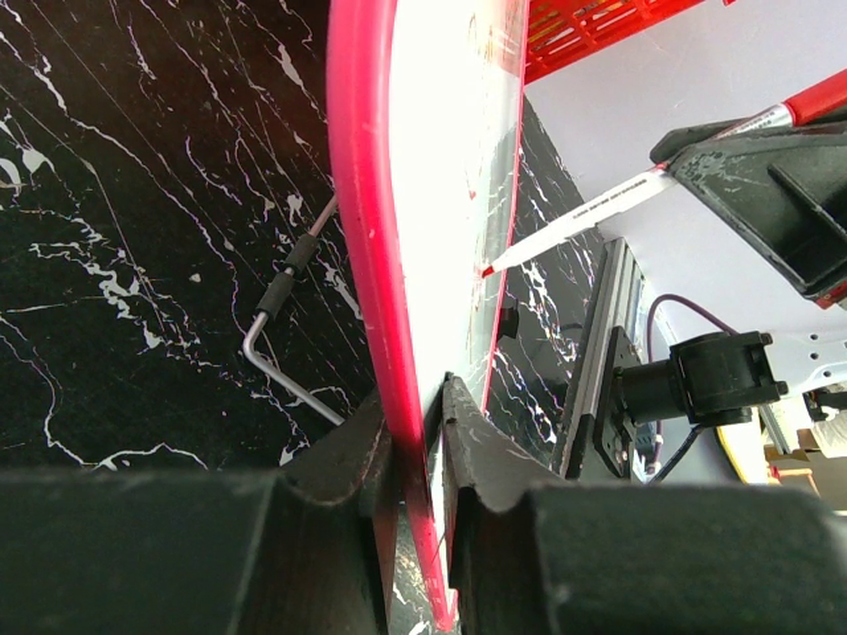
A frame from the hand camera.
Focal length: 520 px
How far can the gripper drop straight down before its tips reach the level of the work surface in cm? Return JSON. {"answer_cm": 12.0}
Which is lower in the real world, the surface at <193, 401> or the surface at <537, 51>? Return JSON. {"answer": "surface at <193, 401>"}
